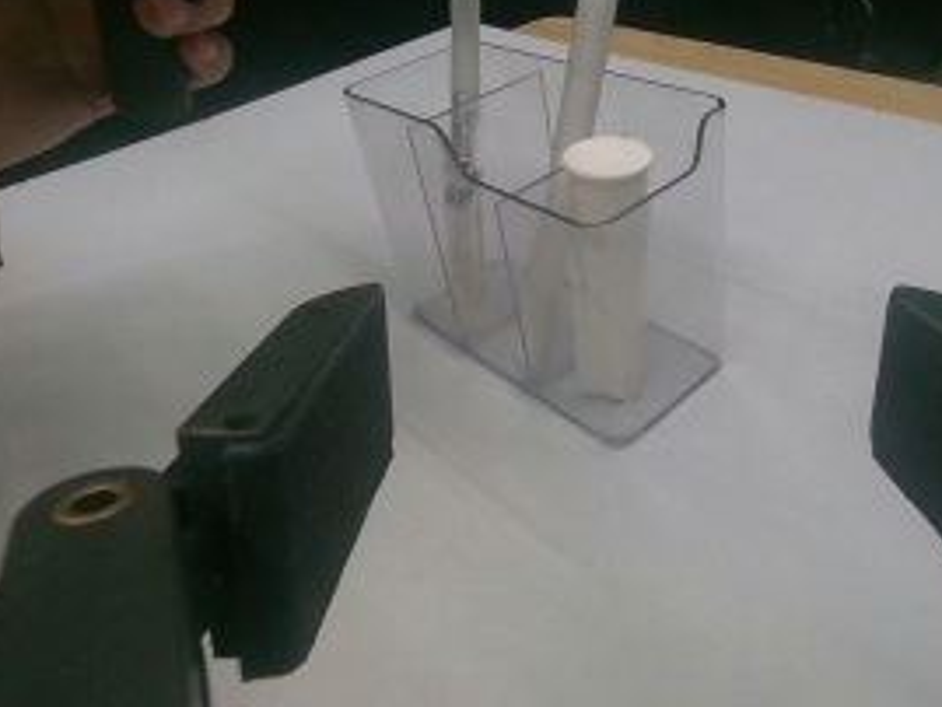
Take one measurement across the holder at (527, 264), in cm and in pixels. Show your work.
Actual size ≈ 12.3 cm
Edges: (535, 57), (535, 397)
Size in pixels = 397 − 57 = 340 px
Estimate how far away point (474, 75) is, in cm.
29.5
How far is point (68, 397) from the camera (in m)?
0.313
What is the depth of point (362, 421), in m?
0.085
